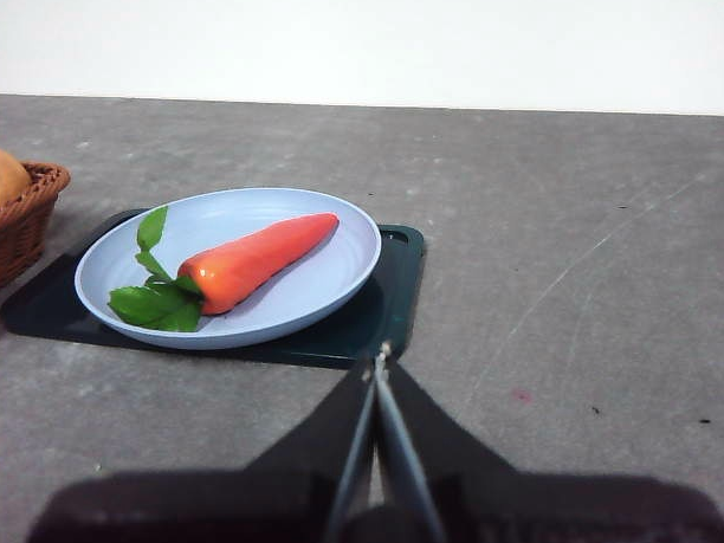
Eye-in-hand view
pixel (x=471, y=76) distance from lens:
72 cm
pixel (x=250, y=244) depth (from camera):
35 cm
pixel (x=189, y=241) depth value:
42 cm
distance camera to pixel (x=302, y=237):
39 cm
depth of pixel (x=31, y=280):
38 cm
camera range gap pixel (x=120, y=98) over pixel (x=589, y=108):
12 cm
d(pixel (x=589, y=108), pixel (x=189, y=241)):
56 cm
